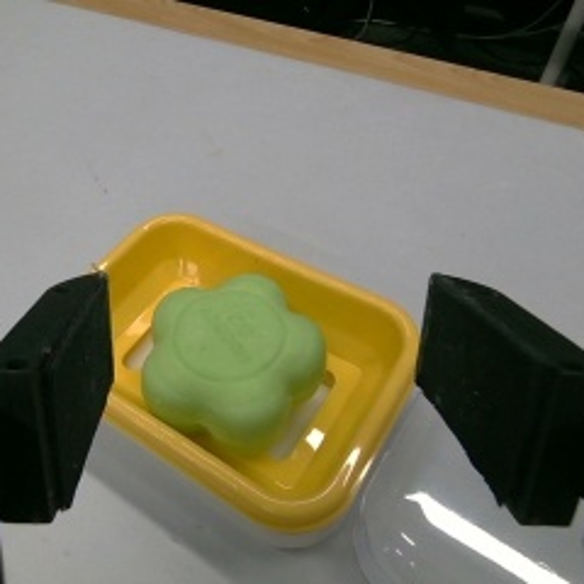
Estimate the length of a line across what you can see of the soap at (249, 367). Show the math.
Real span ~ 6.4 cm
Opposite edges: (154, 317), (314, 401)
Span in pixels = sqrt((314 - 154)**2 + (401 - 317)**2) = 181 px
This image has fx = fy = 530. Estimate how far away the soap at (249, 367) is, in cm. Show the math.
Depth = focal length * real span / span in pixels = 530 * 6.4 / 181 = 18.7 cm
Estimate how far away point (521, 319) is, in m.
0.08
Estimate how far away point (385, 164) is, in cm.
30.7
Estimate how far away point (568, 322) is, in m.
0.23
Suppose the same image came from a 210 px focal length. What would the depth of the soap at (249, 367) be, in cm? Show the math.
Depth = focal length * real span / span in pixels = 210 * 6.4 / 181 = 7.4 cm
